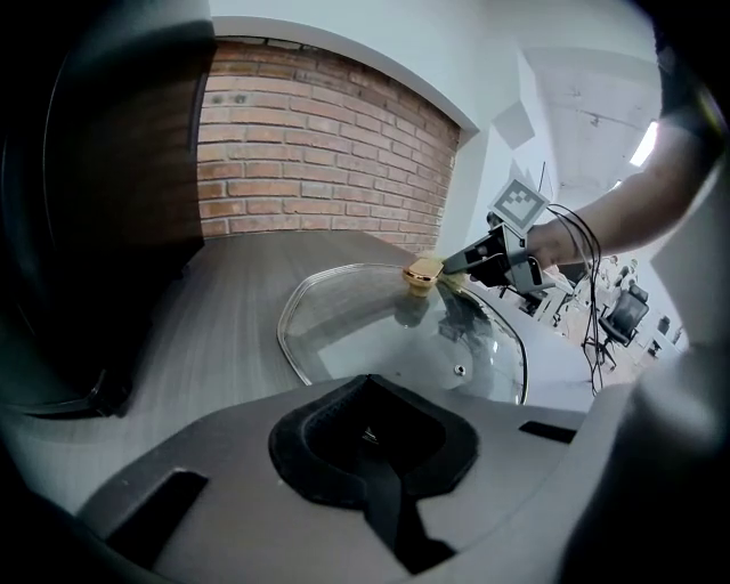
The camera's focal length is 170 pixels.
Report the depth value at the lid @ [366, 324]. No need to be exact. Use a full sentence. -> From where the picture was taken, the lid @ [366, 324] is about 190mm away.
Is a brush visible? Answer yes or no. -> No.
